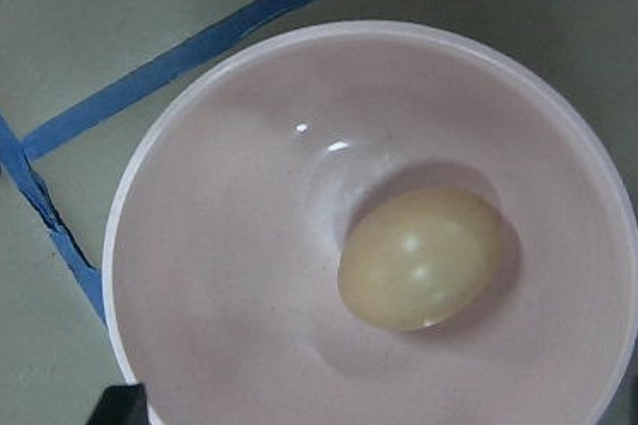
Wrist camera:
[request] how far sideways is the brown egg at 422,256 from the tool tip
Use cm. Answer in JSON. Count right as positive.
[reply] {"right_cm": 1.9}
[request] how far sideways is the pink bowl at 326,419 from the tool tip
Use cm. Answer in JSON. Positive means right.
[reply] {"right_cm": -1.1}
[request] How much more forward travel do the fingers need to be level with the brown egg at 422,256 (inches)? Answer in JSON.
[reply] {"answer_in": 3.6}
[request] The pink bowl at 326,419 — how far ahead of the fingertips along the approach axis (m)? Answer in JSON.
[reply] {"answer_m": 0.095}
